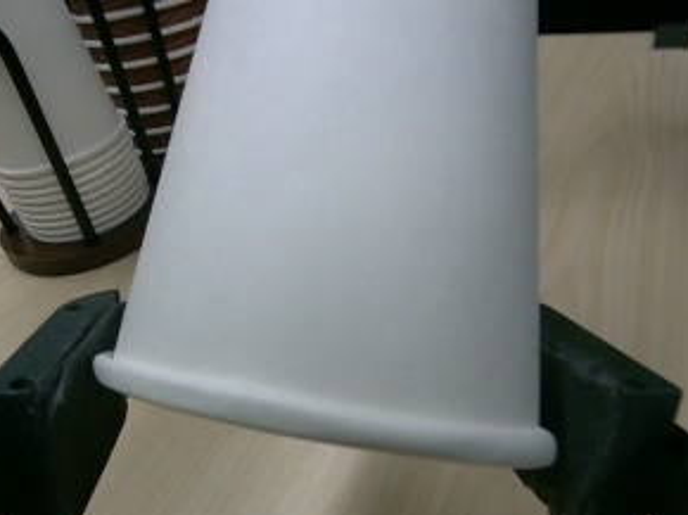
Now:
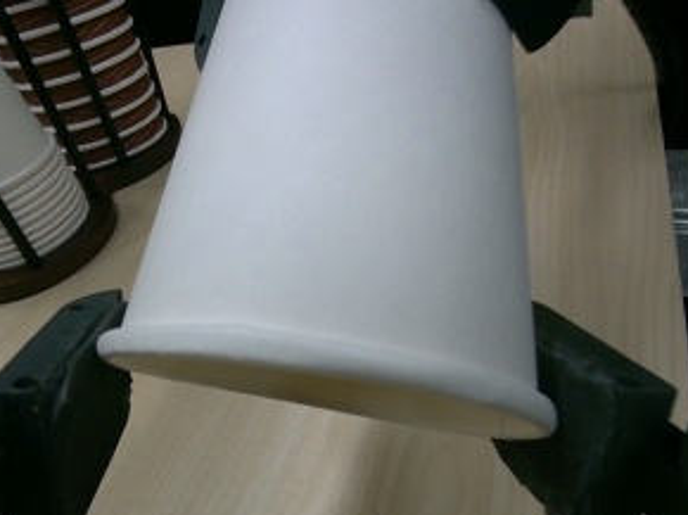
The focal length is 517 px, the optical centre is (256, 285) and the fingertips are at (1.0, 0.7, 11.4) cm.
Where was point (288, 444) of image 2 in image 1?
[332, 452]
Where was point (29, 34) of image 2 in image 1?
[114, 15]
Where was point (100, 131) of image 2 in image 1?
[169, 117]
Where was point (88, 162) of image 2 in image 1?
[154, 147]
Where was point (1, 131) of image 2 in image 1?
[76, 107]
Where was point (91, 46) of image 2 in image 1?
[170, 32]
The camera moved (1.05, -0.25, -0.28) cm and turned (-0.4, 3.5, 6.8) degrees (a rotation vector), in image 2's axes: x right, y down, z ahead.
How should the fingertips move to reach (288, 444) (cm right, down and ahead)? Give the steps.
Same point in image 1: (332, 452)
Lens distortion: small
Corrected for the turn = (332, 452) rotated by (0.4, -3.5, -6.8) degrees = (319, 438)
Disparity in x = 319 − 288 = 31 px
Pixels from centre = 319 − 256 = 63 px
Depth = (focal length × move right − pixels from centre × move ahead) / disparity = (517 × 1.05 − 63 × (-0.28)) / 31 = (542.85 − (-17.64)) / 31 = 560.49 / 31 = 18.1 cm
Right of the camera = (x − centre x) × depth / focal length = (288 − 256) × 18.1 / 517 = 1.1 cm
Down from the camera = (y − centre y) × depth / focal length = (444 − 285) × 18.1 / 517 = 5.6 cm
From the fingertips = (right, down, depth) − fingertips = (1.1, 5.6, 18.1) − (1.0, 0.7, 11.4) = (0.1, 4.9, 6.7) cm
Is that point where the fingertips would close? no
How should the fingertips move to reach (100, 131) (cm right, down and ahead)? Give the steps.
Same point in image 1: (169, 117)
Lens distortion: small
Corrected for the turn = (169, 117) rotated by (0.4, -3.5, -6.8) degrees = (116, 124)
Disparity in x = 116 − 100 = 16 px
Pixels from centre = 116 − 256 = -140 px
Depth = (focal length × move right − pixels from centre × move ahead) / disparity = (517 × 1.05 − (-140) × (-0.28)) / 16 = (542.85 − 39.2) / 16 = 503.65 / 16 = 31.5 cm
Right of the camera = (x − centre x) × depth / focal length = (100 − 256) × 31.5 / 517 = -9.5 cm
Down from the camera = (y − centre y) × depth / focal length = (131 − 285) × 31.5 / 517 = -9.4 cm
From the fingertips = (right, down, depth) − fingertips = (-9.5, -9.4, 31.5) − (1.0, 0.7, 11.4) = (-10.5, -10.1, 20.1) cm
Is that point where the fingertips would close? no
